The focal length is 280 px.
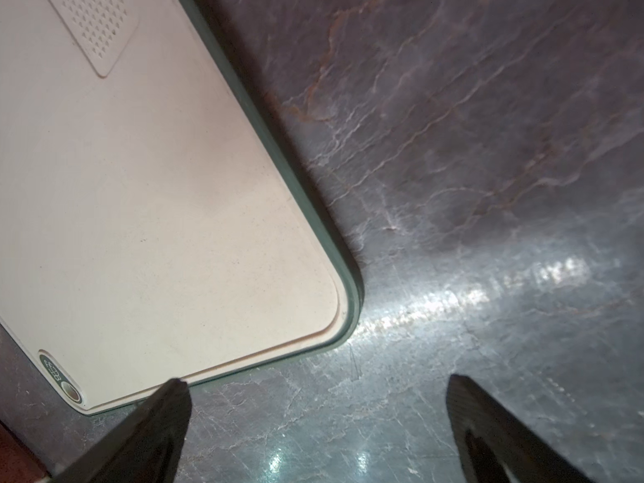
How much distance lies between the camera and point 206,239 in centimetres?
16.3

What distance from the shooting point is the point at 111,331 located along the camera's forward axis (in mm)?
233

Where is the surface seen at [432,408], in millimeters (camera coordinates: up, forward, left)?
(-90, 164, -64)

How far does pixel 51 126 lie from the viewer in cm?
17.0

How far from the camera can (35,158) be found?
186 mm

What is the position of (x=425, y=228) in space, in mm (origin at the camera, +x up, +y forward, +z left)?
(6, 128, -47)

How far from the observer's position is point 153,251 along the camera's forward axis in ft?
0.59

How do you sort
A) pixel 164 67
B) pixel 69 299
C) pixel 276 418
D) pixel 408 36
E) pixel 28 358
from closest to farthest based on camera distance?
1. pixel 408 36
2. pixel 164 67
3. pixel 276 418
4. pixel 69 299
5. pixel 28 358

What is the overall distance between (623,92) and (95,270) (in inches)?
11.98

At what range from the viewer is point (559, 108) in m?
0.10

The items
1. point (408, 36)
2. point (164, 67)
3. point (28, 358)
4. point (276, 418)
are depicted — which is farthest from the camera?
point (28, 358)

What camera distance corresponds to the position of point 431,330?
14.7 cm

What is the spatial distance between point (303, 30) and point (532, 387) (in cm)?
18.7

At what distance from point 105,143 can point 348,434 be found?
0.23 m

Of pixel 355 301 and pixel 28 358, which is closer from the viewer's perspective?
pixel 355 301

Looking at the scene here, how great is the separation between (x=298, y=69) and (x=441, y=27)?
2.24 inches

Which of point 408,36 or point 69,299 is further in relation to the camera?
point 69,299

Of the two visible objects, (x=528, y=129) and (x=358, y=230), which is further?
(x=358, y=230)

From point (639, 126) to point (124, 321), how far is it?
1.014 ft

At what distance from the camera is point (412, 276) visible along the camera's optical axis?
0.14 meters

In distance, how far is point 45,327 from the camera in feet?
0.89

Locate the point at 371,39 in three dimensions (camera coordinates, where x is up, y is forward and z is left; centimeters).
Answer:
(7.3, 10.8, -1.9)

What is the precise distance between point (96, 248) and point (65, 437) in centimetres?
38.2
